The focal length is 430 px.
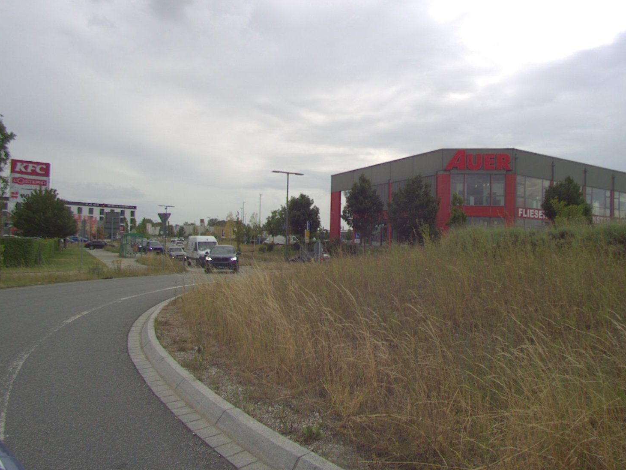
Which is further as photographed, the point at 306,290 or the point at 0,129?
the point at 0,129

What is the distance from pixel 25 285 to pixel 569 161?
176ft

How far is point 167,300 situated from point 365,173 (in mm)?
49621

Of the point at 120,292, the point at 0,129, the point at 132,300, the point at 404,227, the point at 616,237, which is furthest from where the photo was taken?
the point at 404,227

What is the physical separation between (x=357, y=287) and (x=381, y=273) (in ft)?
4.25

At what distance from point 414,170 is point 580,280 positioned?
44943 mm

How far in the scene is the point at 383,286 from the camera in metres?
8.22

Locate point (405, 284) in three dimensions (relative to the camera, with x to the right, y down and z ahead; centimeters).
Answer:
(154, 80, 710)

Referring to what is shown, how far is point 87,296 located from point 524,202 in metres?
44.5

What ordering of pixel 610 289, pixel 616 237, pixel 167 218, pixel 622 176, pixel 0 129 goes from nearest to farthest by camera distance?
pixel 610 289 → pixel 616 237 → pixel 0 129 → pixel 167 218 → pixel 622 176

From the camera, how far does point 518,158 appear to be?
44.7 m

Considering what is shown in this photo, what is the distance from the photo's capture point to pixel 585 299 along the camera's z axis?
5258 millimetres

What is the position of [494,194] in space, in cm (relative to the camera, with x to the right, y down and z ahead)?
(2014, -432, 4680)

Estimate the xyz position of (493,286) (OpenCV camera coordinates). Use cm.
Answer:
(289, 79, 676)

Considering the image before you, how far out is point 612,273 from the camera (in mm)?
6120

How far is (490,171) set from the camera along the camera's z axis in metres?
44.8

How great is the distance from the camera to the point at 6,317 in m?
8.49

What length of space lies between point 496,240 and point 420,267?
181 cm

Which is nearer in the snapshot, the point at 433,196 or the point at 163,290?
the point at 163,290

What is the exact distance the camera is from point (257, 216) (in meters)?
74.8

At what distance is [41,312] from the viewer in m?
9.18

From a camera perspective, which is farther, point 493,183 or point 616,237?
point 493,183

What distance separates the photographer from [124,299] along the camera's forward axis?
11571mm
